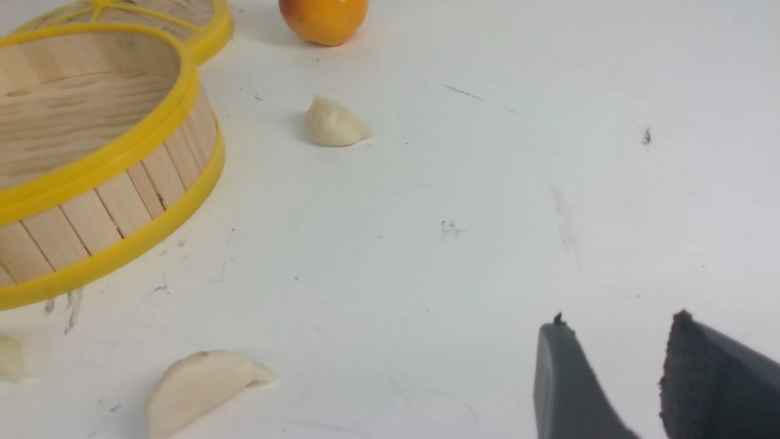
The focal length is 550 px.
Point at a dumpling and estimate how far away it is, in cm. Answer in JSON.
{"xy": [333, 123], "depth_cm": 37.7}
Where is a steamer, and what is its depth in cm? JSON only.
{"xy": [122, 202], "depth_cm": 30.2}
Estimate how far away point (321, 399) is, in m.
0.24
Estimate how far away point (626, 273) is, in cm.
28.0
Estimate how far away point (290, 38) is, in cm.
51.9
